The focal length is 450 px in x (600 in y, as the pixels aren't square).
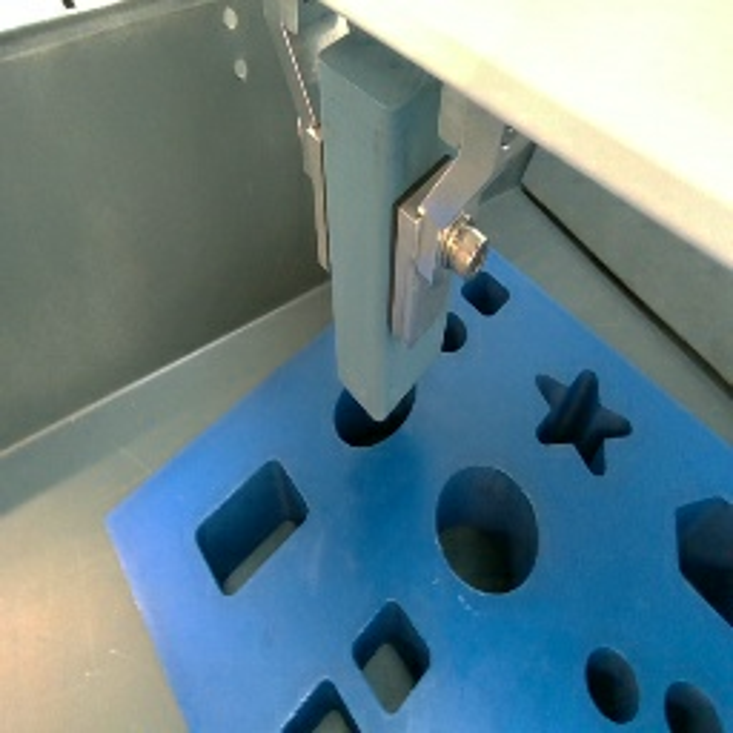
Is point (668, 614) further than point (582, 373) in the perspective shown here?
No

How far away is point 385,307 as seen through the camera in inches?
5.69

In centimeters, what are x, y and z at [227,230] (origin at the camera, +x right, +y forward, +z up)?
(-8.2, 27.8, 6.4)

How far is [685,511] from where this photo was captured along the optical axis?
7.63 inches

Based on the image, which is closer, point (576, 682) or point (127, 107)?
point (576, 682)

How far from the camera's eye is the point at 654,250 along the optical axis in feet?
0.995

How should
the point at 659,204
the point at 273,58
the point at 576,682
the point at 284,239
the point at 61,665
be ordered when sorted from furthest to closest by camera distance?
the point at 284,239, the point at 273,58, the point at 61,665, the point at 576,682, the point at 659,204

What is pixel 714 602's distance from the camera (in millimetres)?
211

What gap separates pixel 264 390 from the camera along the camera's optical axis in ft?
0.725

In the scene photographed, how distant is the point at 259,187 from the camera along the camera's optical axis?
0.909ft

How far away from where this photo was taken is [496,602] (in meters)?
0.172

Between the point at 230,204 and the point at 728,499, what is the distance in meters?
0.278

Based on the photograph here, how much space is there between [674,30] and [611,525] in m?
0.163

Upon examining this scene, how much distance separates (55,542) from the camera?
23.6 cm

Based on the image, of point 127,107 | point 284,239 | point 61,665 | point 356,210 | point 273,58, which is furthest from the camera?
point 284,239

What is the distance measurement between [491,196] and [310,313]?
0.566 ft

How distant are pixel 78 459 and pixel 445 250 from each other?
0.242m

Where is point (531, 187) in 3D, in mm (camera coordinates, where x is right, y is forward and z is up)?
(143, 366, 111)

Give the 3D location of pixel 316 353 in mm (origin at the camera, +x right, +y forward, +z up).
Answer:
(-22, 232, 5)

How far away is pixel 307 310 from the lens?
31.4cm

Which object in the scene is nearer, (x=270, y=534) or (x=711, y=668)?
(x=711, y=668)

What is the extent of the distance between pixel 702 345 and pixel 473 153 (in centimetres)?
26.9

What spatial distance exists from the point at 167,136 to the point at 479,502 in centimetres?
22.1
